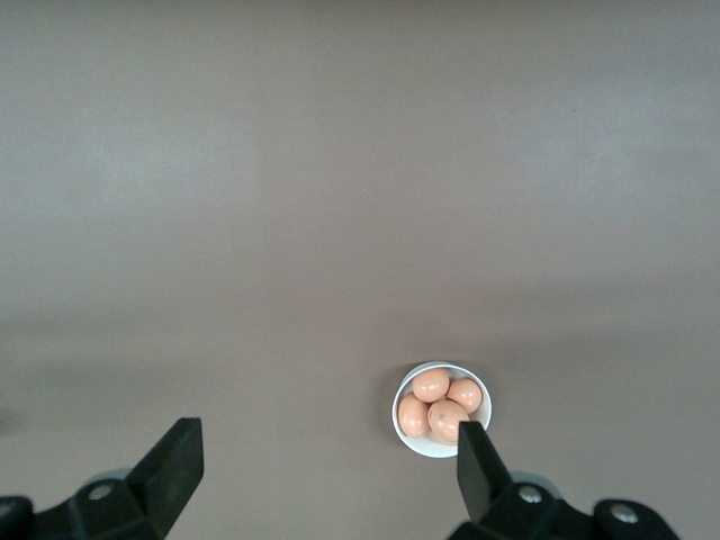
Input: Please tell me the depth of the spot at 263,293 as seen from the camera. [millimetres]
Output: Around 541 millimetres.
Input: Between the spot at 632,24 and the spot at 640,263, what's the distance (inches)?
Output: approx 11.2 inches
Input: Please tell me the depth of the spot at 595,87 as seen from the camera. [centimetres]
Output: 51.2 centimetres or so.
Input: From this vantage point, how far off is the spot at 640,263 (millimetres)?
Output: That's 544 millimetres.
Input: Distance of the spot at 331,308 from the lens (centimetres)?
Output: The camera is 54.5 centimetres from the spot at 331,308.
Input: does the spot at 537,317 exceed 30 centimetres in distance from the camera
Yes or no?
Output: yes
